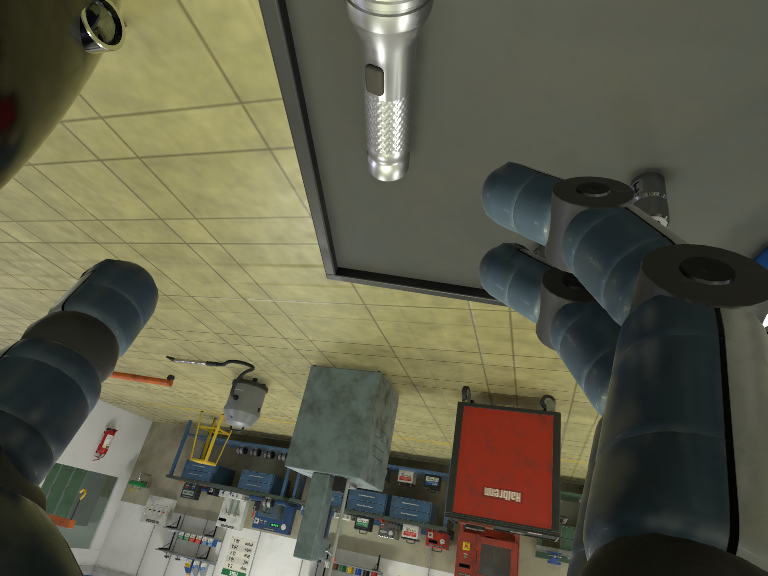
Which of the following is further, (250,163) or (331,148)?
(250,163)

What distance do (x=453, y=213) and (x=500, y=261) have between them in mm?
281

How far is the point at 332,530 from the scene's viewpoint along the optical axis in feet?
22.659

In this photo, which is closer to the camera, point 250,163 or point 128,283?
point 128,283

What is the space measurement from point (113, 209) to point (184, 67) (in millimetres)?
1124

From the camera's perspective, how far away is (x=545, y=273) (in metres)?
0.117

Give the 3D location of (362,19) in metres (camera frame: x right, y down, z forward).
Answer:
(-0.010, -0.125, 0.223)

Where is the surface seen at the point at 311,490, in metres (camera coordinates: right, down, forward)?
(-0.513, 1.432, 3.386)

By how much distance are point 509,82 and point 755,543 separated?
286mm

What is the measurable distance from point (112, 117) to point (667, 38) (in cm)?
193.8

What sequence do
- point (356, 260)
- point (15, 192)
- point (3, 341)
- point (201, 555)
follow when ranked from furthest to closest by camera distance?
point (201, 555), point (3, 341), point (15, 192), point (356, 260)

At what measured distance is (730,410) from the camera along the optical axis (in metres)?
0.050

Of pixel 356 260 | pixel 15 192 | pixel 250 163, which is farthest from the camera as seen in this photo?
pixel 15 192

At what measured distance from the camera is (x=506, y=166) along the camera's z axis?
0.117m

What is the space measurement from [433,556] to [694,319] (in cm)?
732.6

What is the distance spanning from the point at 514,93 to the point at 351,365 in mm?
3537

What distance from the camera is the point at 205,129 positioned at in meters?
1.705

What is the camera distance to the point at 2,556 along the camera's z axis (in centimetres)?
5.6

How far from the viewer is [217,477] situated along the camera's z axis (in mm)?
7211

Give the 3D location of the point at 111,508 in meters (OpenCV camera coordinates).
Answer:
(-4.458, 3.607, 7.831)

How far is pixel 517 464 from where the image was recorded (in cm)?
328.2

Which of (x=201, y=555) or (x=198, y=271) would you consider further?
(x=201, y=555)

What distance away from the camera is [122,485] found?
26.329 feet
